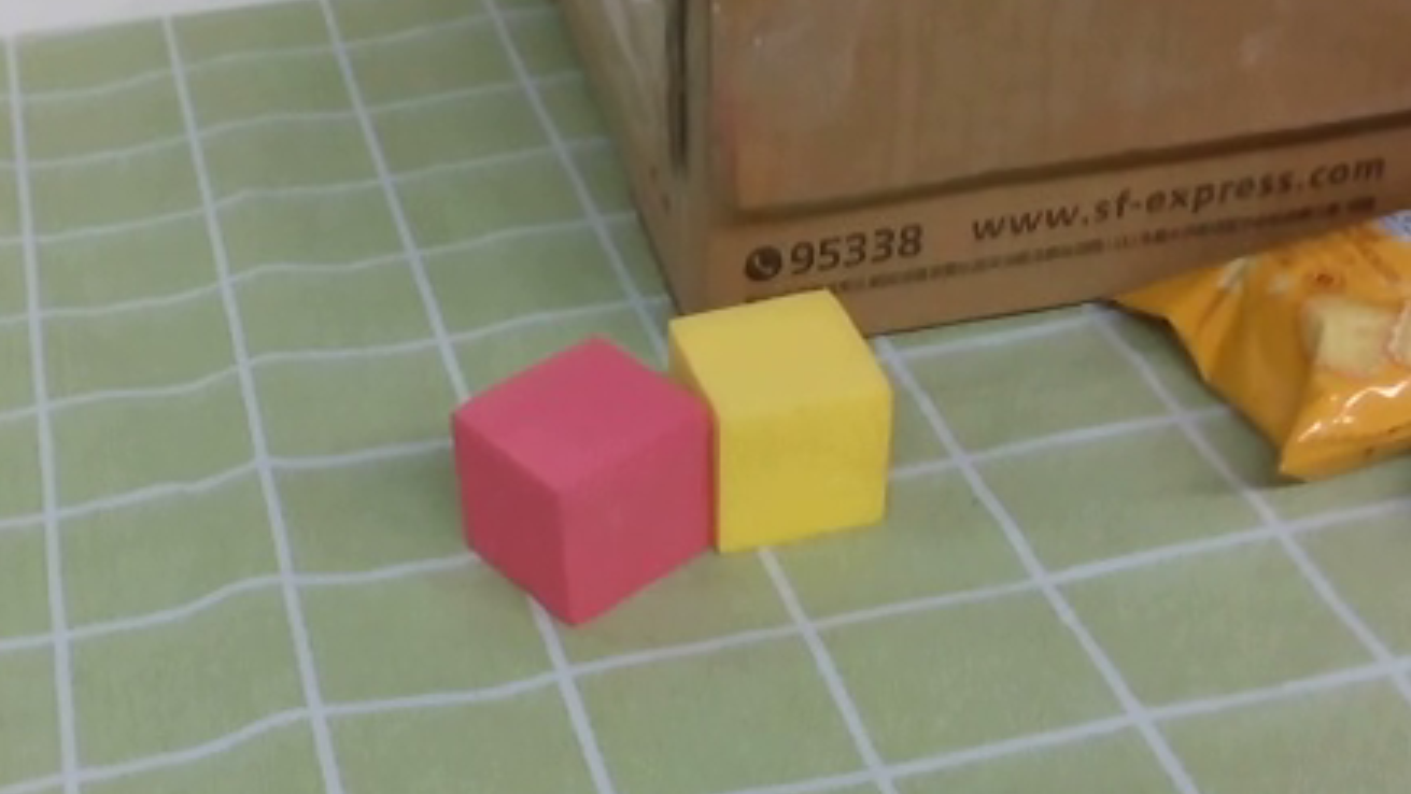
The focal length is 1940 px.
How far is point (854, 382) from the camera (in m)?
0.390
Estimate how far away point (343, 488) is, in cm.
43.6
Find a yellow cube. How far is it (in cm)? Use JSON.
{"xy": [786, 414], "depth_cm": 38.7}
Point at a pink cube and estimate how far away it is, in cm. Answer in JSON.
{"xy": [582, 472], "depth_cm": 37.5}
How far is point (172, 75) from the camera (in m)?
0.599
